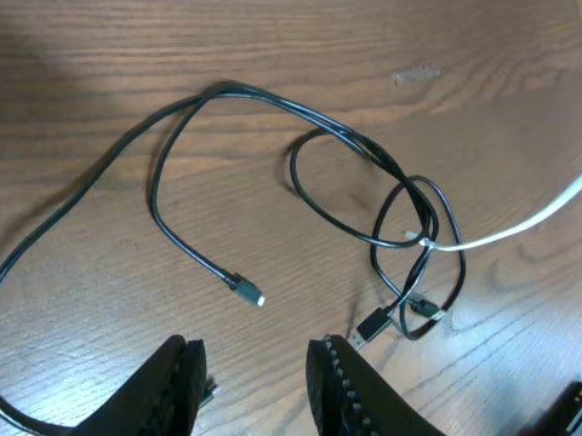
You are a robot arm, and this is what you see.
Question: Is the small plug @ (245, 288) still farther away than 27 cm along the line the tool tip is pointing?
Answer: No

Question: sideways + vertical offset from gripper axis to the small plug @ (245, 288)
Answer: Left: 0.8 cm and down: 9.5 cm

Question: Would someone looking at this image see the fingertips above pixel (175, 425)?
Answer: Yes

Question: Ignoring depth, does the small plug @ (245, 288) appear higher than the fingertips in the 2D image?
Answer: Yes

